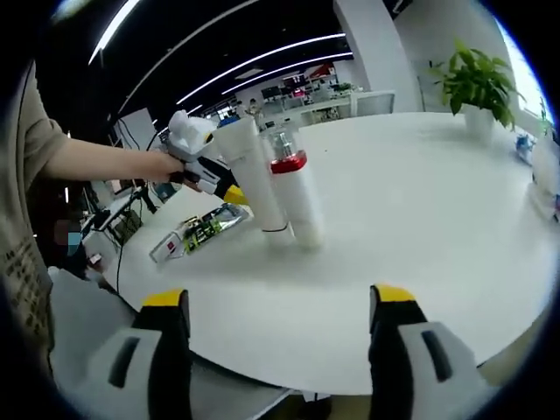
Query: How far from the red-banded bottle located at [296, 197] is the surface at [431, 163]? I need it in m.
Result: 0.372 m or so.
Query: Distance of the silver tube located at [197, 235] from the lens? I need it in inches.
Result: That's 15.2 in.
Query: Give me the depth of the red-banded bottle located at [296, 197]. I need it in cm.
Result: Looks like 20.8 cm.
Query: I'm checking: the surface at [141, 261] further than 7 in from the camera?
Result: yes
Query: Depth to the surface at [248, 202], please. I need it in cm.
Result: 24.9 cm, roughly.
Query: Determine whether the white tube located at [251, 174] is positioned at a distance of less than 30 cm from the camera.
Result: yes
